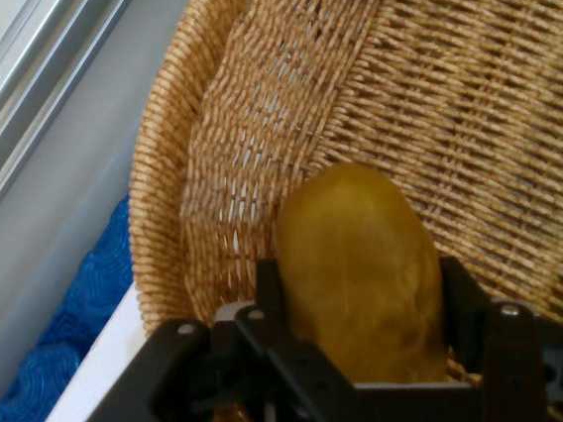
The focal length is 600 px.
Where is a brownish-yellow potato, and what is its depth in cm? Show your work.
Position in the image: (361, 268)
Edges: (285, 288), (439, 265)
Apparent size = √((439 - 285)² + (288 - 265)²) = 156 px
True size ≈ 4.3 cm
Depth = focal length · true size / apparent size = 600 · 4.3 / 156 = 16.5 cm
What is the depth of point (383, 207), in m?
0.169
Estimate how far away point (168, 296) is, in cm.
18.4
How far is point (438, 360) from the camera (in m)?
0.157
